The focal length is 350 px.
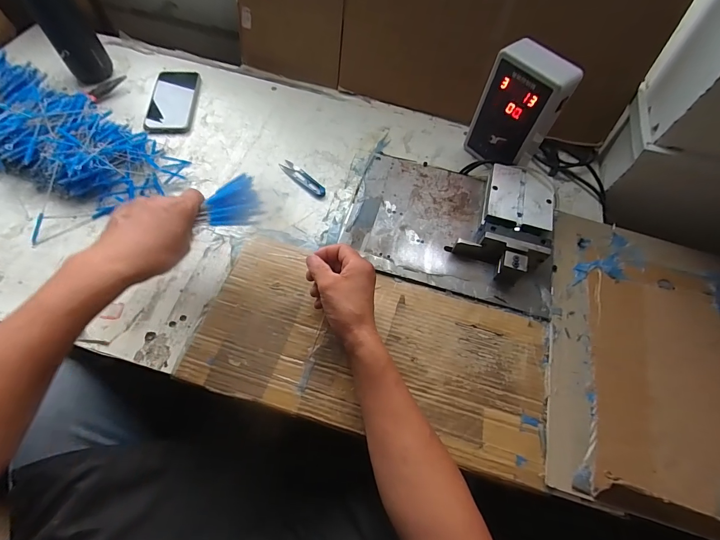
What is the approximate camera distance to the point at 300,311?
1.567ft

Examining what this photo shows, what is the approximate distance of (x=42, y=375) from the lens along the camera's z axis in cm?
28.8

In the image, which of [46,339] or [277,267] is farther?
[277,267]

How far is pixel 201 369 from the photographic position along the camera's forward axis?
1.430 feet

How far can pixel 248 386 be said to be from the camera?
16.91 inches

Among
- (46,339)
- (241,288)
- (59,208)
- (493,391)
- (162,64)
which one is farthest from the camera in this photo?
(162,64)

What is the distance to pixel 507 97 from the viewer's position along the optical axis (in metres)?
0.533

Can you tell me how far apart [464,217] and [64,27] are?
0.767 metres

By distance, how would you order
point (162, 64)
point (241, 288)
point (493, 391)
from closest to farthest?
point (493, 391) < point (241, 288) < point (162, 64)

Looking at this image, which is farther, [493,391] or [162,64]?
[162,64]

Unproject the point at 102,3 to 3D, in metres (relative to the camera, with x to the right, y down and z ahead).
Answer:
(-0.611, -0.631, 0.829)

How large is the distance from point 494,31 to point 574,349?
0.540 metres

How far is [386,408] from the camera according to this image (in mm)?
372

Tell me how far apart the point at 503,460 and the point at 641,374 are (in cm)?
24.7

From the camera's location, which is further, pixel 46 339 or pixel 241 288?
pixel 241 288

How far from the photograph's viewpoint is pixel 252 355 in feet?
1.476

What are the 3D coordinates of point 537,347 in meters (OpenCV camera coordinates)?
(0.239, 0.104, 0.471)

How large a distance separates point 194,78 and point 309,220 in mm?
446

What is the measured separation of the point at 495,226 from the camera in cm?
51.1

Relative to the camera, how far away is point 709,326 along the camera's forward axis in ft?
1.666

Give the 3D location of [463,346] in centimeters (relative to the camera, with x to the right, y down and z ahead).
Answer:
(13.9, 10.2, 46.7)

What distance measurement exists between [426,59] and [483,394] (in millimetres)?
612

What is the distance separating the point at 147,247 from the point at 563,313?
52.9 centimetres
